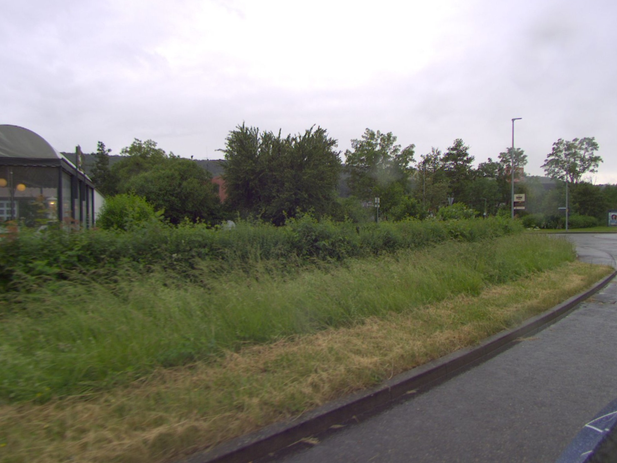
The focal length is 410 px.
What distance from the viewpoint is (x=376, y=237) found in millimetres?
10246

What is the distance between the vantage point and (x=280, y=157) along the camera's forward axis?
83.1 feet

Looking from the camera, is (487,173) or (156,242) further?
(487,173)

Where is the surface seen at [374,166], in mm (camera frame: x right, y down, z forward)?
(9900, -9592, 62597)

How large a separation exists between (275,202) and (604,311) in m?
17.4

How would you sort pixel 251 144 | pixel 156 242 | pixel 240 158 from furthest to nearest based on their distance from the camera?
1. pixel 240 158
2. pixel 251 144
3. pixel 156 242

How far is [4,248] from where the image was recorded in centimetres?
468

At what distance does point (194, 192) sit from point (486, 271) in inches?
704

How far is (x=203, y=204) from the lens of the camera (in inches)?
945

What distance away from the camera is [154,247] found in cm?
595

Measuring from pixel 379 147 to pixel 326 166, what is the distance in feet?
130

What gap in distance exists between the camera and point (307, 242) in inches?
324

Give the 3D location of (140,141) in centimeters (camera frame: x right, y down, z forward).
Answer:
(-2771, -1429, 6453)

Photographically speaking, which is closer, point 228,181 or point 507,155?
point 228,181

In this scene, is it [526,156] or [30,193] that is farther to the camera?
[526,156]

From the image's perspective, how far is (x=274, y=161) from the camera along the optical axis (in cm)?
2592

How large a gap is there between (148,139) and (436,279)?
6906 cm

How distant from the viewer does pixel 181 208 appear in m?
22.8

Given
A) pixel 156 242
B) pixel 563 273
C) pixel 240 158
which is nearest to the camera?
pixel 156 242

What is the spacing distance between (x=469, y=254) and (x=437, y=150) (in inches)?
2576

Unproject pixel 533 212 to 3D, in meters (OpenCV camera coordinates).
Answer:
(37.31, -3.14, 71.45)

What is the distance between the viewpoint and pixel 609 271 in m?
12.7

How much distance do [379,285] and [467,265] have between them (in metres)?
3.42
